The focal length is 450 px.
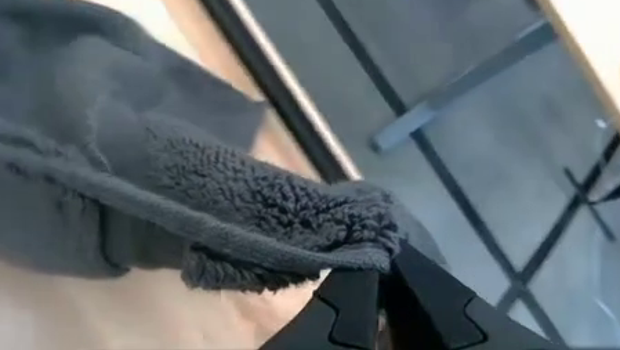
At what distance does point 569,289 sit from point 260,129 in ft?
6.23

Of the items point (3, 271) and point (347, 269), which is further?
point (3, 271)

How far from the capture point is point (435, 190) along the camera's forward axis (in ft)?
5.37

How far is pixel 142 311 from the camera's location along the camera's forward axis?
1.132ft

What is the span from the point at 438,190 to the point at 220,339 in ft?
4.57

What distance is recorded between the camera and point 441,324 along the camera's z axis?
0.06 m

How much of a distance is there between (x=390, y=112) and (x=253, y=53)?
4.098ft

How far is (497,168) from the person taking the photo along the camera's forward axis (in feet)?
5.97

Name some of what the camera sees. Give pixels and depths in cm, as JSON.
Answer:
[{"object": "towel", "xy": [363, 231], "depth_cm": 10.4}]

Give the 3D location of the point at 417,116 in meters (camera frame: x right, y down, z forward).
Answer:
(0.381, -0.203, 1.557)

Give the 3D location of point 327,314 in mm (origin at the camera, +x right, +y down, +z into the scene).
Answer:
(3, 21, 66)

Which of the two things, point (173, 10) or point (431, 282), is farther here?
point (173, 10)

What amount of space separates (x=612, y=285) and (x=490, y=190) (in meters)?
0.84

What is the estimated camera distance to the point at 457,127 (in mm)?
1778

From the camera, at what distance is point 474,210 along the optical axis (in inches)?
66.58

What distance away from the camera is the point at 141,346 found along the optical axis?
0.34 metres

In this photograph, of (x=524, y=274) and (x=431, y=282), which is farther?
(x=524, y=274)

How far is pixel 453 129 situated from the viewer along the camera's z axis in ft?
5.80
